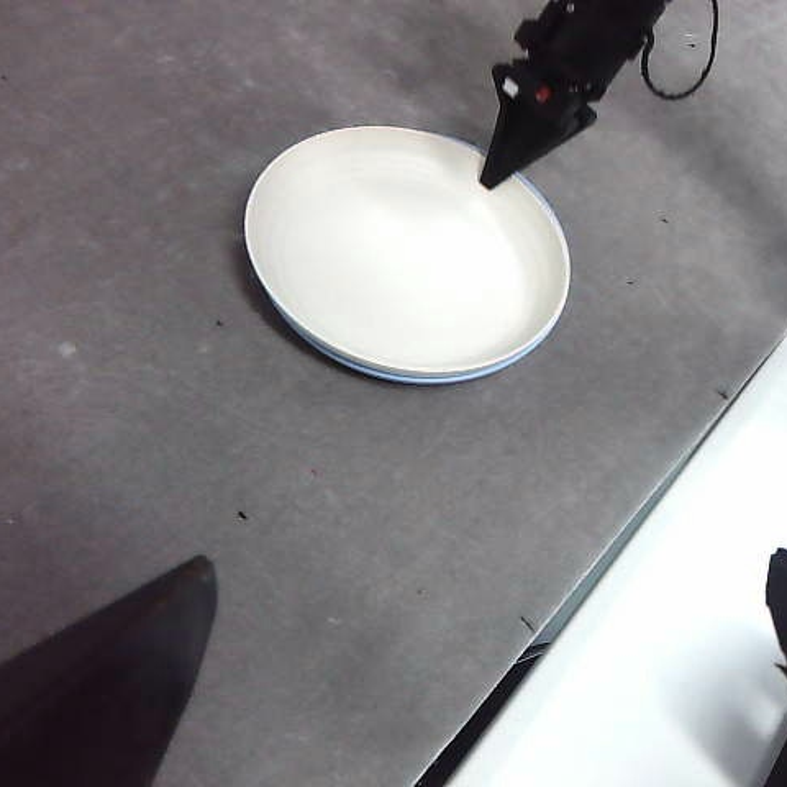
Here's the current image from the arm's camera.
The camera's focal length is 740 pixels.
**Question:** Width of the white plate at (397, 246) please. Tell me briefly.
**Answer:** Approximately 0.206 metres.

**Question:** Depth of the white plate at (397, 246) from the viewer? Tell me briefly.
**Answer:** About 0.497 metres.

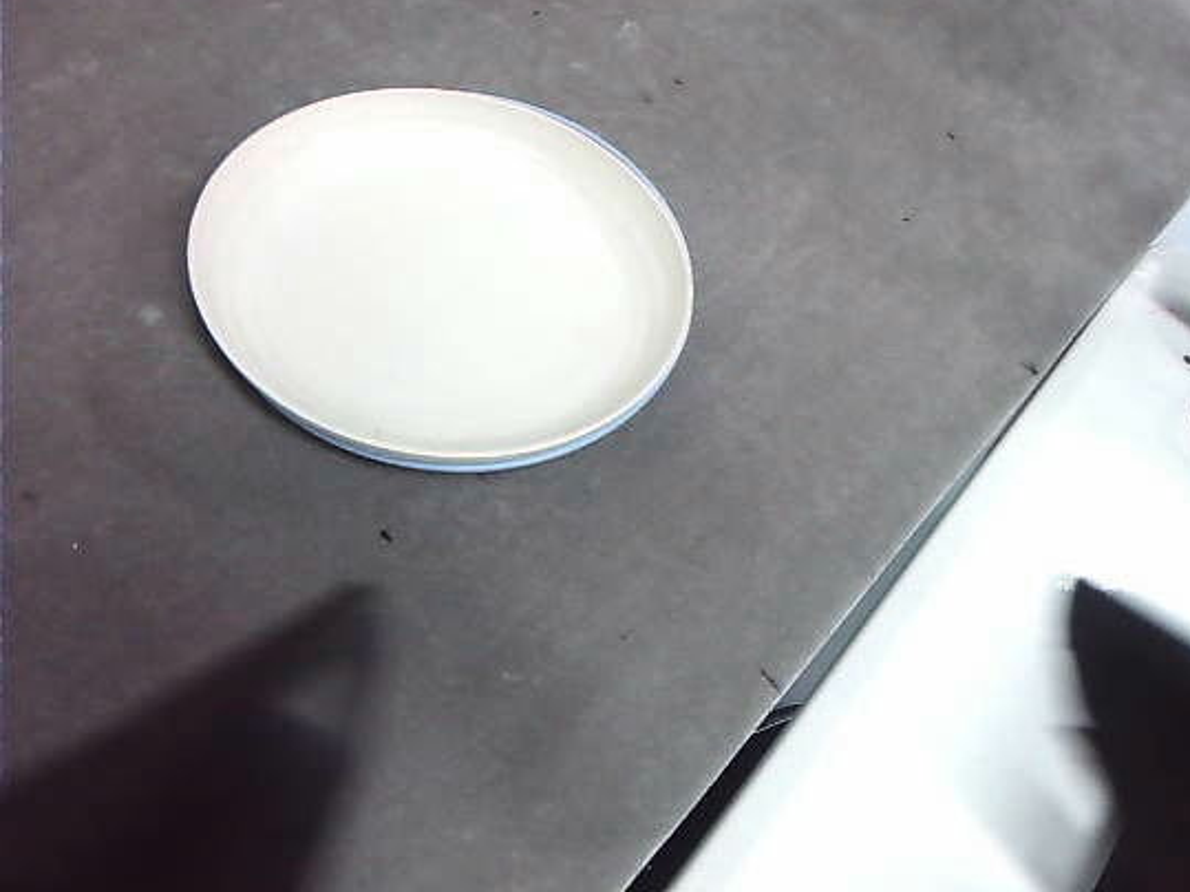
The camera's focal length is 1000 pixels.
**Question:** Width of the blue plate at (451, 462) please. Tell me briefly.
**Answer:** Approximately 0.211 metres.

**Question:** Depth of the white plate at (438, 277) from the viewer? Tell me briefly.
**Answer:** About 0.448 metres.

